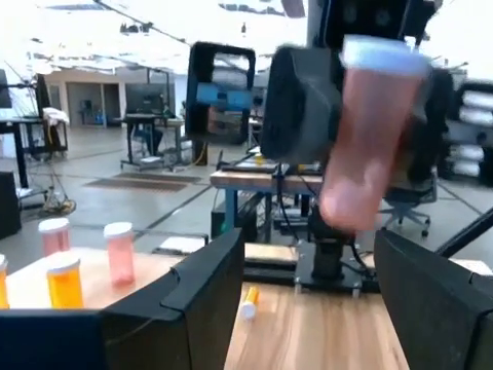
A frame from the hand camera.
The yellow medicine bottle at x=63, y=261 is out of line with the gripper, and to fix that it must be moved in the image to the right.
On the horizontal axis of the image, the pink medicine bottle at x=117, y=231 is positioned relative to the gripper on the left.
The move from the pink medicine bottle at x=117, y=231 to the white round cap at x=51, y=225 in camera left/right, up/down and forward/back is 75 millimeters left, 5 millimeters up and 8 millimeters forward.
